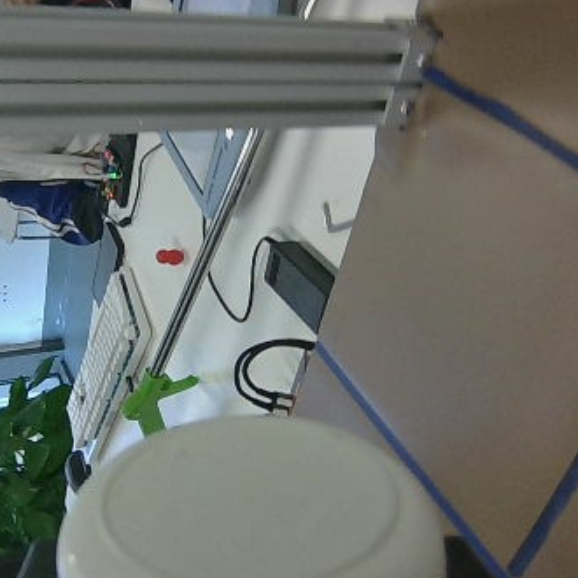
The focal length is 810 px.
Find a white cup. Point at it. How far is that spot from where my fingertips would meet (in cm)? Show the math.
Where the fingertips would meet: pixel (247, 575), depth ≈ 16.0 cm
White cup: pixel (251, 557), depth ≈ 11.2 cm
Forward = object depth − fingertip depth = 11.2 − 16.0 = -4.8 cm
Right of the fingertips ≈ -0.3 cm
Down from the fingertips ≈ -2.0 cm
Distance = √(forward² + right² + down²) = √((-4.8)² + (-0.3)² + (-2.0)²) = 5.2 cm
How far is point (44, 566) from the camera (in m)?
0.14
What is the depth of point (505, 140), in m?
0.48
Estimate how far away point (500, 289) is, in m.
0.49
